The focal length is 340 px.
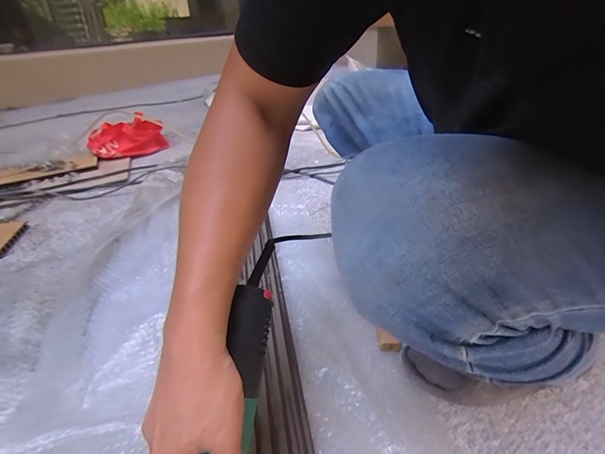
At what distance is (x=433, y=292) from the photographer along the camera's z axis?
19.8 cm

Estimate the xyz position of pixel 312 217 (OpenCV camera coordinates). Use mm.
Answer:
(29, -27, 942)

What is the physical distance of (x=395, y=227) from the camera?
0.653 feet

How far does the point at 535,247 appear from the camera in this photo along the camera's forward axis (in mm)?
192

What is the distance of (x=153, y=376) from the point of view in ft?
1.752

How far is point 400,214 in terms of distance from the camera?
197 millimetres

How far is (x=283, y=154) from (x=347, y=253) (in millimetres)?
178

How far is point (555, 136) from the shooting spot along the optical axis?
0.210 meters

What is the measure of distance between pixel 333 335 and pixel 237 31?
45.4 centimetres

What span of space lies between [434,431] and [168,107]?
2.436m

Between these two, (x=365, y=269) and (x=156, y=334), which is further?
(x=156, y=334)

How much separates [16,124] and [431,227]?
8.678 feet

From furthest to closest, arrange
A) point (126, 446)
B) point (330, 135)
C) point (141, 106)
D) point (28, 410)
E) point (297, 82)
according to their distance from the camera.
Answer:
1. point (141, 106)
2. point (330, 135)
3. point (28, 410)
4. point (126, 446)
5. point (297, 82)

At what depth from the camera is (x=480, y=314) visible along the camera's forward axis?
199 mm

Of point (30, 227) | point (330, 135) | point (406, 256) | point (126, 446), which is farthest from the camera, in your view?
point (30, 227)

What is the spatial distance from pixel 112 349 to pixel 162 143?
3.930 feet

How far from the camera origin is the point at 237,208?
30.7 centimetres

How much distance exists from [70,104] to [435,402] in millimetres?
2720

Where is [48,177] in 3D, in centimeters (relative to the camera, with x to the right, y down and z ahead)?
(-94.5, -18.6, 126.6)

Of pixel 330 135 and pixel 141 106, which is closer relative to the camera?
pixel 330 135

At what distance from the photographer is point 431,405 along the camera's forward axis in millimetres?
473

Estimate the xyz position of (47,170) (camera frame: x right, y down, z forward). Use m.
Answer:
(-0.956, -0.213, 1.276)

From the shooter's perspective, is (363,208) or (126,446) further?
(126,446)
